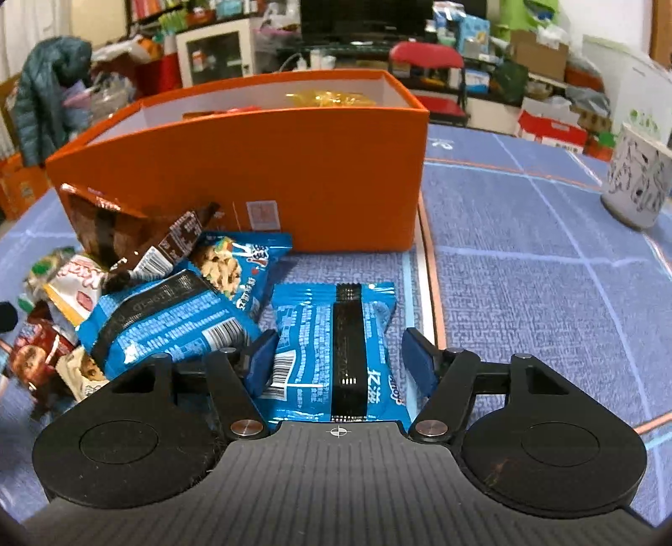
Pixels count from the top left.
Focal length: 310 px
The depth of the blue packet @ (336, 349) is 12.6cm.
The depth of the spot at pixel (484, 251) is 22.7cm.
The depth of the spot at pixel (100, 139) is 22.0cm.
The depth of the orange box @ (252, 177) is 17.9cm.
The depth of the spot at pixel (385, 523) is 3.6cm.
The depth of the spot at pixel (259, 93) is 29.0cm.
